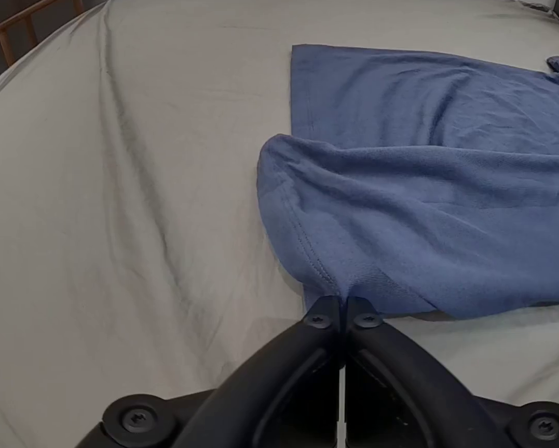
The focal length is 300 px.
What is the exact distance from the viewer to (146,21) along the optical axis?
52.7cm

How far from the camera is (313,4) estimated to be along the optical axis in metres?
0.507

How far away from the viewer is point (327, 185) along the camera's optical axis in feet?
0.633

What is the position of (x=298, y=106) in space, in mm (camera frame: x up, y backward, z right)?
(114, -273, 16)

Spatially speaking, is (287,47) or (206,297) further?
(287,47)

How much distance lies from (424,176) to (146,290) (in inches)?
8.25

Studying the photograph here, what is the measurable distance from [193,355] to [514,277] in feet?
0.633

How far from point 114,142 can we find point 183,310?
0.631 feet

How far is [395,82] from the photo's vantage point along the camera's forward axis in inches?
11.38

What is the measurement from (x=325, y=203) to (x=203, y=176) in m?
0.103

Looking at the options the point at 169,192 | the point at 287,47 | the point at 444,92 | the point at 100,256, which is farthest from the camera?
the point at 287,47

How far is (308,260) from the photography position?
0.155 metres

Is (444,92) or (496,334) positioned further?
(444,92)

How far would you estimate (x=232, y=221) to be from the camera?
8.03 inches

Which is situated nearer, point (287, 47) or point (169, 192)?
point (169, 192)

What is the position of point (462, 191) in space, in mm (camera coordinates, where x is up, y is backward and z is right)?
(20, -189, 135)

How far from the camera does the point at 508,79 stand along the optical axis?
11.64 inches

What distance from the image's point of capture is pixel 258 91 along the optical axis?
297 mm

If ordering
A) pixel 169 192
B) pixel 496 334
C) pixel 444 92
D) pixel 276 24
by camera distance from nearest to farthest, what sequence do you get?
pixel 496 334 → pixel 169 192 → pixel 444 92 → pixel 276 24

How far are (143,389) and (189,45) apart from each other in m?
0.444

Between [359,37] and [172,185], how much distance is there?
0.368 meters

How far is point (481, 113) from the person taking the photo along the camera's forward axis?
25.1 centimetres

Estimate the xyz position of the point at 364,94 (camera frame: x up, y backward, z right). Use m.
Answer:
(0.134, -0.278, 0.086)
